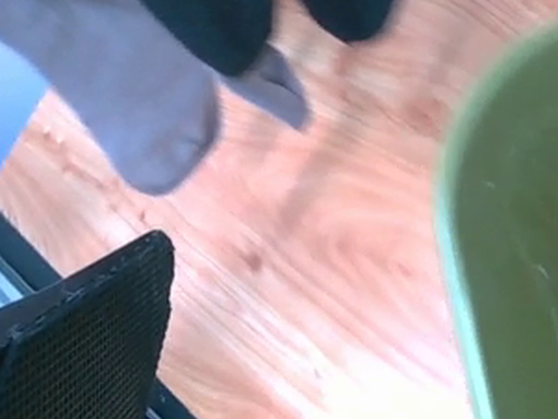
The distance between the lens and the spot at 238,132 is 0.589 m.
The distance of the spot at 221,366 from the spot at 125,91 is about 0.231 m.
Going straight from the spot at 6,86 to the spot at 462,317 covers 0.646 m.
The distance of the spot at 76,136 from the spot at 260,38 is about 0.387 m.
Relative to the camera, the spot at 6,86 sits at a depth of 0.780 m.
The photo places the spot at 260,38 at a depth of 0.371 m.
